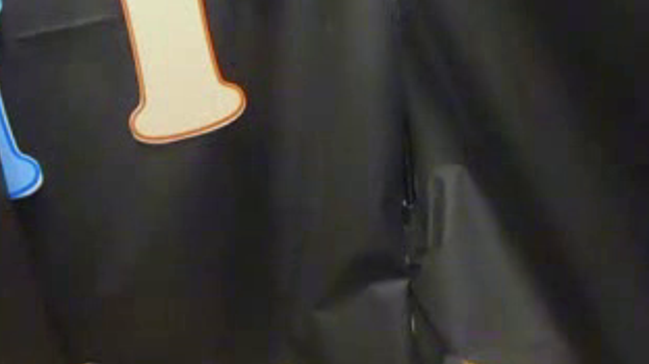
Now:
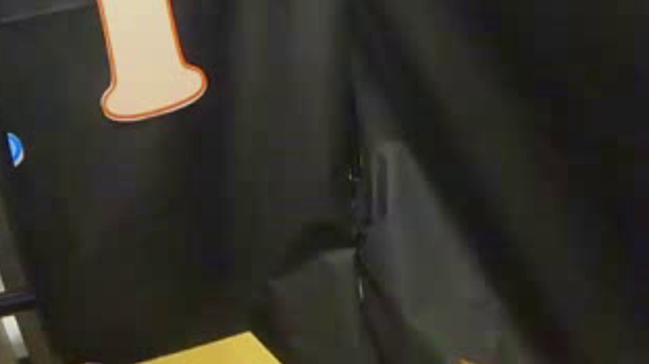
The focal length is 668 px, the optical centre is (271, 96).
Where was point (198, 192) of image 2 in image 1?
[237, 219]
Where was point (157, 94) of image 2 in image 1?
[190, 114]
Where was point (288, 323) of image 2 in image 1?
[331, 355]
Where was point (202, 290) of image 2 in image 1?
[237, 324]
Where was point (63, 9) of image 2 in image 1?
[86, 22]
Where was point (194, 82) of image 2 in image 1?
[231, 100]
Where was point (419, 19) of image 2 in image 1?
[479, 31]
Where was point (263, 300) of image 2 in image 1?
[305, 332]
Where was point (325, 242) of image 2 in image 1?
[375, 273]
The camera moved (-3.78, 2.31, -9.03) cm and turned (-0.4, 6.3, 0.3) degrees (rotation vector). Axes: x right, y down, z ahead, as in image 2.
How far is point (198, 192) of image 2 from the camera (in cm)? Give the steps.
Same point in image 1: (237, 219)
Lens distortion: too large to triangulate
Depth ~ 102.9 cm
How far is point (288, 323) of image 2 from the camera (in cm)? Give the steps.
Same point in image 1: (331, 355)
Lens distortion: too large to triangulate
Depth ~ 110.1 cm
